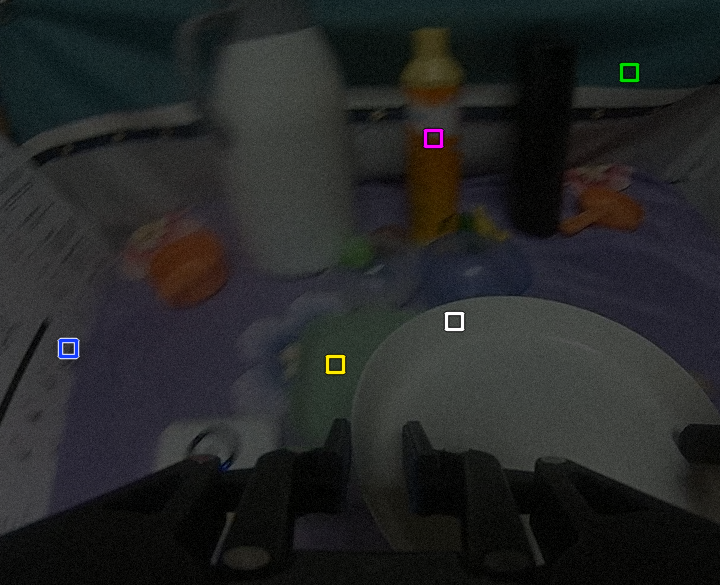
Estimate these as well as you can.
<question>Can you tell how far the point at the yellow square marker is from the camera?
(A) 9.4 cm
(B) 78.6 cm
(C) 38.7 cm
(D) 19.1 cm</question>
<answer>C</answer>
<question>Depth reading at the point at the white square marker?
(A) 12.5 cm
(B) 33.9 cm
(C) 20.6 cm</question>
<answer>C</answer>
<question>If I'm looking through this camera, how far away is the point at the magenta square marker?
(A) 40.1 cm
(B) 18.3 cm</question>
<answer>A</answer>
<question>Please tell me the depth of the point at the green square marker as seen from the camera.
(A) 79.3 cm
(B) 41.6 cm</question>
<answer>B</answer>
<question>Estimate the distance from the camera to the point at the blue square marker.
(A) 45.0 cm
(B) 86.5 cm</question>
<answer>A</answer>
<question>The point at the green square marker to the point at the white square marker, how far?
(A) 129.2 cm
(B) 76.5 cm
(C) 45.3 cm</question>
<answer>C</answer>
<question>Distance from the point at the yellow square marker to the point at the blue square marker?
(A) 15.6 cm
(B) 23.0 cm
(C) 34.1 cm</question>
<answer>C</answer>
